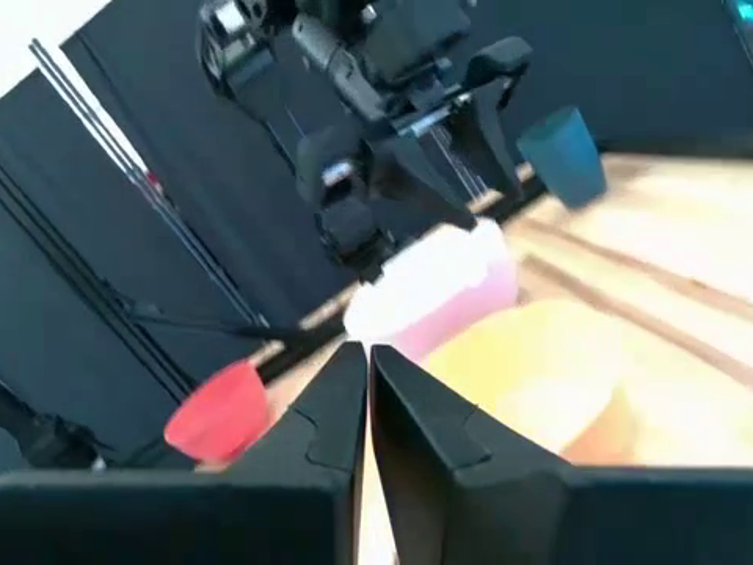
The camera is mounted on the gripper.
Input: Which way should the camera pan to push the blue cup out of the frame as quickly as possible: right or left?
Output: Left.
Input: In a right-to-left scan of the image, is the blue cup met before or after the midpoint?
Output: Before.
